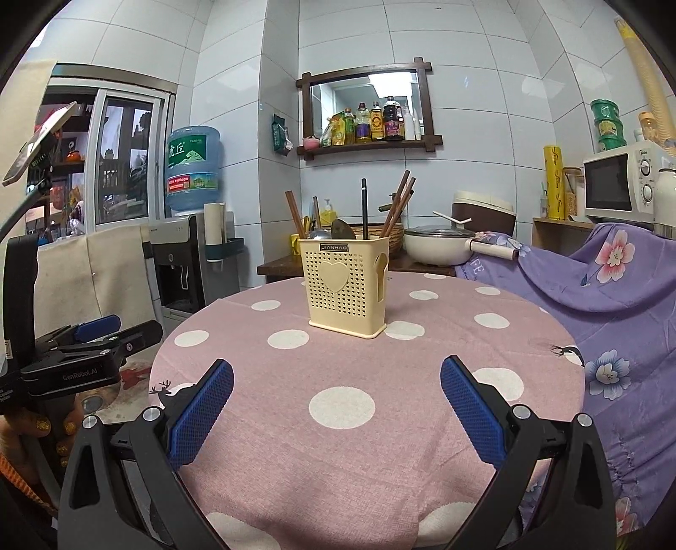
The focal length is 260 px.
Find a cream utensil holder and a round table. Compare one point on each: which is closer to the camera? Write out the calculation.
Cream utensil holder: at (347, 288), depth: about 40.5 cm
Round table: at (367, 448), depth: about 19.6 cm
Comparison: 19.6 < 40.5
Answer: round table
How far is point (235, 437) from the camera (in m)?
0.21
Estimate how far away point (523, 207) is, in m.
1.06
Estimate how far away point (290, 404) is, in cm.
26.2
